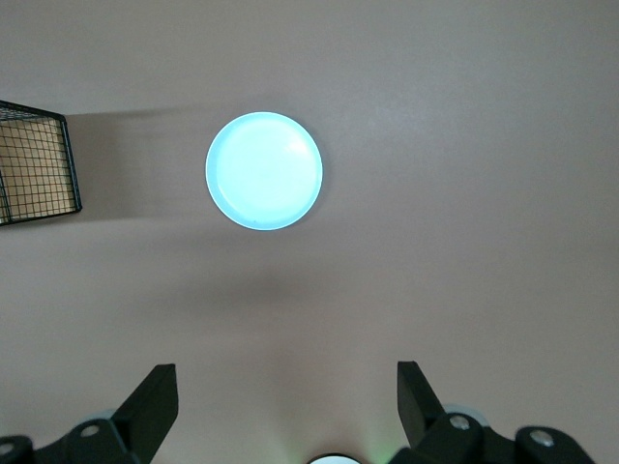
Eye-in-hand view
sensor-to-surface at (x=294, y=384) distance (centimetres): 67
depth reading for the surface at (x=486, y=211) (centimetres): 61
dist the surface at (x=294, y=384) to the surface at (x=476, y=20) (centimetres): 67
